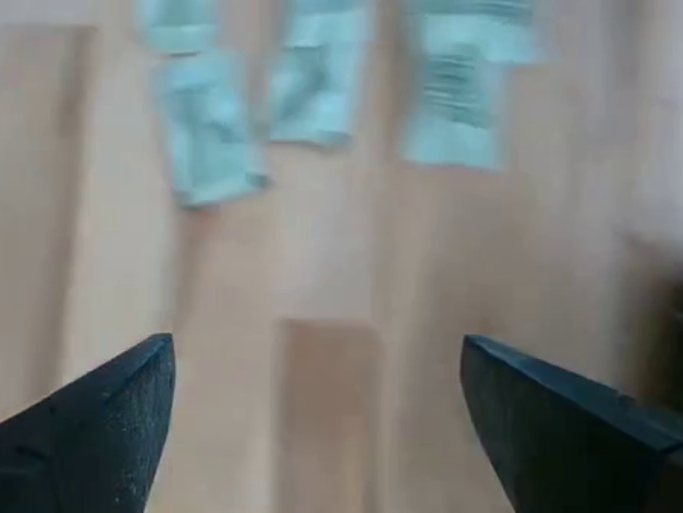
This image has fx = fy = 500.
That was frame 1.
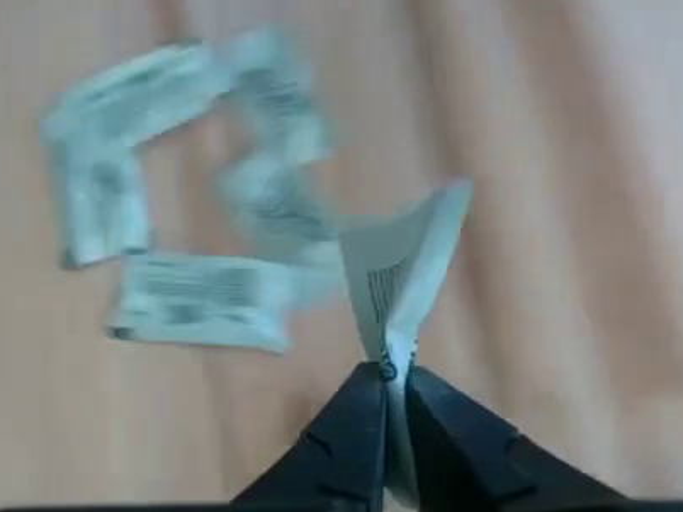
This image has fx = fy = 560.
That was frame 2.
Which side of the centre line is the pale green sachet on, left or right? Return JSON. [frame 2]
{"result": "left"}
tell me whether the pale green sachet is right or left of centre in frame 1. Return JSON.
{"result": "left"}
